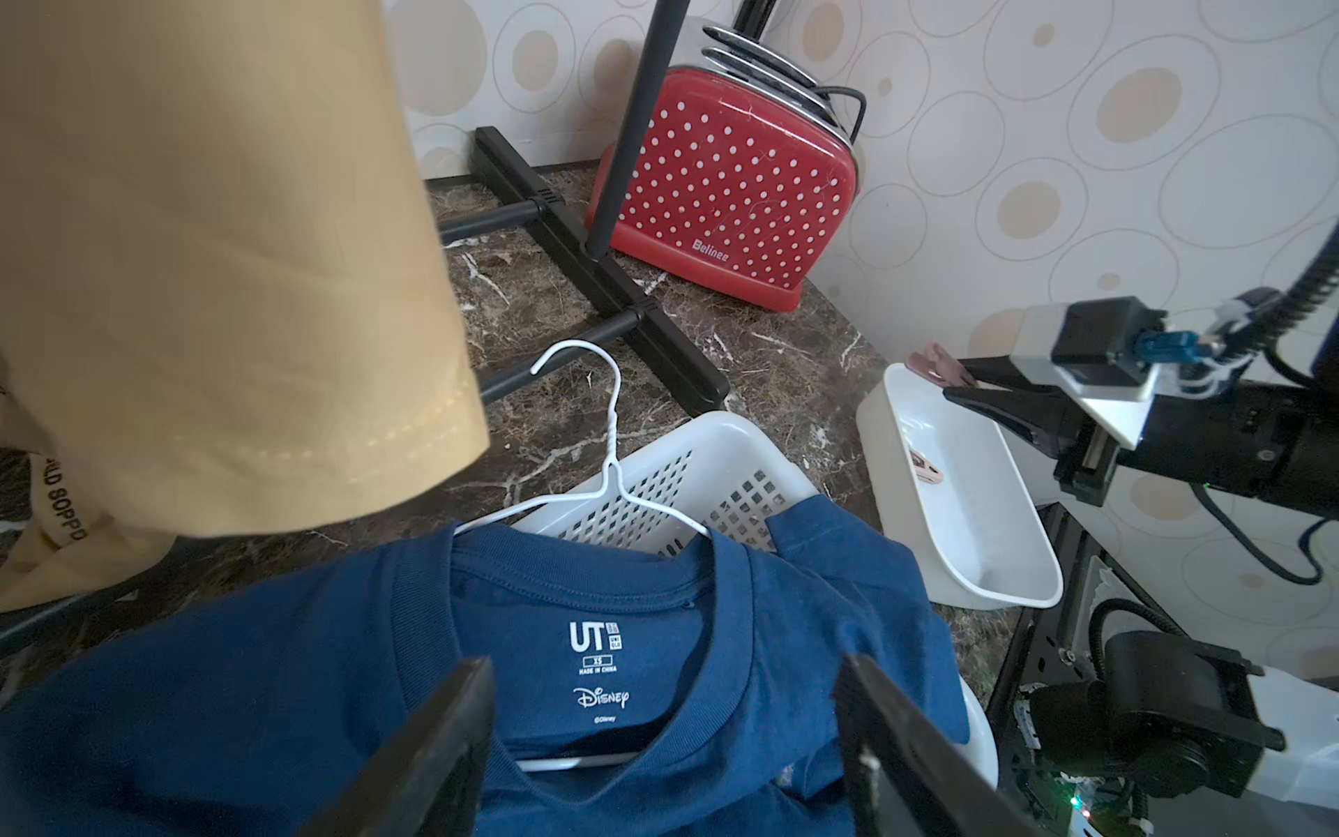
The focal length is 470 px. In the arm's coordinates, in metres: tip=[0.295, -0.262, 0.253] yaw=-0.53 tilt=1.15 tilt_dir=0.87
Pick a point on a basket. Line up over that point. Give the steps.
Basket: at (713, 469)
Going straight down, the gripper lands at: (559, 736)
Offset right in the image ≈ 0.104 m
Offset up in the image ≈ 0.166 m
Image right, in the arm's axes = (cos(yaw), sin(yaw)) = (cos(-0.53), sin(-0.53)) = (0.863, -0.506)
Image up, in the arm's axes = (-sin(yaw), cos(yaw)) = (0.506, 0.863)
Move = offset right · image right + offset up · image up = 0.104 · (0.863, -0.506) + 0.166 · (0.506, 0.863) = (0.174, 0.091) m
Goal = tip + move = (0.295, -0.262) + (0.174, 0.091) = (0.469, -0.171) m
Length of the move = √(0.174² + 0.091²) = 0.196 m
Lined up to begin with (within 0.02 m)? 0.196 ≥ 0.02, so no
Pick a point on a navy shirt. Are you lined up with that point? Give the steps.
Navy shirt: at (216, 722)
Going straight down, the gripper lands at: (559, 736)
Offset right in the image ≈ -0.110 m
Offset up in the image ≈ -0.001 m
Image right, in the arm's axes = (cos(yaw), sin(yaw)) = (cos(-0.53), sin(-0.53)) = (0.863, -0.506)
Image up, in the arm's axes = (-sin(yaw), cos(yaw)) = (0.506, 0.863)
Move = offset right · image right + offset up · image up = -0.110 · (0.863, -0.506) + (-0.001) · (0.506, 0.863) = (-0.095, 0.055) m
Goal = tip + move = (0.295, -0.262) + (-0.095, 0.055) = (0.200, -0.207) m
Length of the move = √((-0.095)² + 0.055²) = 0.110 m
Lined up (within 0.02 m)? 0.110 ≥ 0.02, so no
